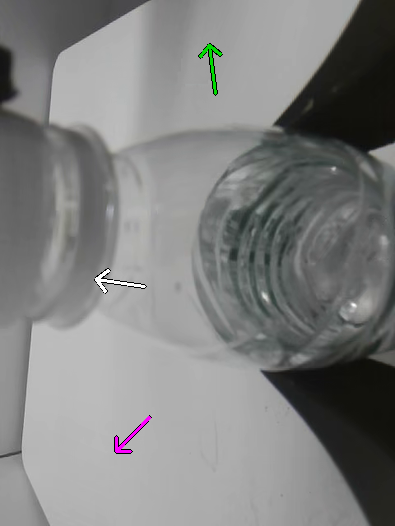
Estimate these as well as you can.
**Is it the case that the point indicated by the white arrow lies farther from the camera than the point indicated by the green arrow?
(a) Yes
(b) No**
(a) Yes

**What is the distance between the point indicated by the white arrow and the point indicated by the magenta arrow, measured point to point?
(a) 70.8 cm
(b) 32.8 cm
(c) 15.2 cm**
(c) 15.2 cm

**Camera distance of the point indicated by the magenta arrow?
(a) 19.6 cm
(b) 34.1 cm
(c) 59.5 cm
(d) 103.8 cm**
(b) 34.1 cm

